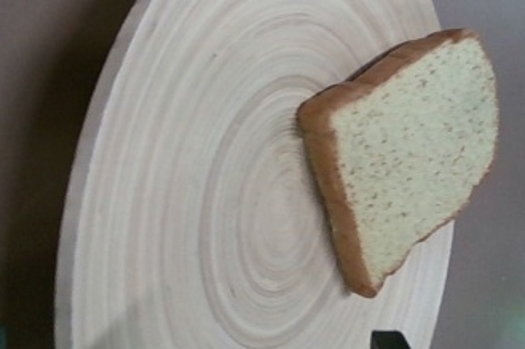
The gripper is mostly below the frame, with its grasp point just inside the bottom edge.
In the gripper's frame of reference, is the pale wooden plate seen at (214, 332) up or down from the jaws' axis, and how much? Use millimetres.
down: 40
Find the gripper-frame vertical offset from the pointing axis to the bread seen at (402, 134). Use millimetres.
up: 34
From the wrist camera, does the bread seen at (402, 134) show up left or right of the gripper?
right
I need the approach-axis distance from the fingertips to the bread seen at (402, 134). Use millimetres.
171
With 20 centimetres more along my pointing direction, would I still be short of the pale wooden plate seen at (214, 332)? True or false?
false
